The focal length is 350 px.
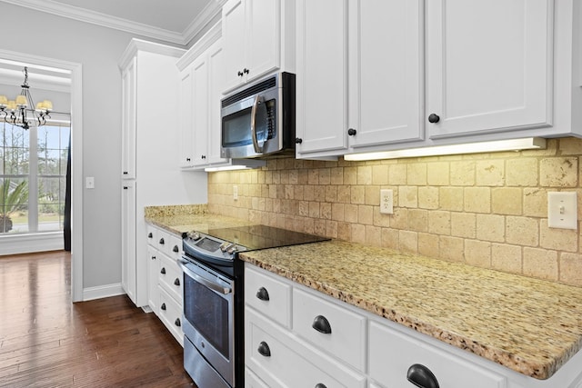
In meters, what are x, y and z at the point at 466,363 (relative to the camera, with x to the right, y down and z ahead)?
(0.39, 0.37, 0.77)

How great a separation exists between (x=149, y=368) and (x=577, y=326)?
2.30 m

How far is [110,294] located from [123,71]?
2339mm

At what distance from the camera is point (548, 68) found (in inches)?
34.9

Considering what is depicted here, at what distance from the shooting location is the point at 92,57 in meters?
3.53

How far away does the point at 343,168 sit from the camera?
1.93 m

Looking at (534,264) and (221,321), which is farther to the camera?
(221,321)

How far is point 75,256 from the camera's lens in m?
3.47

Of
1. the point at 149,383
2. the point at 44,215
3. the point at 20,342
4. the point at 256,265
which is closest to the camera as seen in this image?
the point at 256,265

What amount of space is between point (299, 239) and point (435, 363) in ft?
3.93

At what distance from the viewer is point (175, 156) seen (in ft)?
11.1

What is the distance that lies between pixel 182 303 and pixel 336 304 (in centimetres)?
152

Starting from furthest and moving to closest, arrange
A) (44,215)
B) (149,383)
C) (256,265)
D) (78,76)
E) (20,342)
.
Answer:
(44,215)
(78,76)
(20,342)
(149,383)
(256,265)

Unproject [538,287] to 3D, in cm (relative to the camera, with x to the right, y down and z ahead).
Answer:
(78, 29, 109)

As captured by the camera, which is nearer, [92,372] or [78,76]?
[92,372]

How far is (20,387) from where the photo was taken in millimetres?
2039

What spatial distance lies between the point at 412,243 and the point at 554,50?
918 mm

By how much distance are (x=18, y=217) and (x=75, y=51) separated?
385cm

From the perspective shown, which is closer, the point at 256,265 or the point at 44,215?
the point at 256,265

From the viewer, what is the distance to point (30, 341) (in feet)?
8.61

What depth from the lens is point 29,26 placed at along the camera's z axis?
10.6 ft

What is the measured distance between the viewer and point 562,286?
110 centimetres

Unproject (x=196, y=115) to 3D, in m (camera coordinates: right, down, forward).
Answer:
(-0.82, -0.68, 3.02)
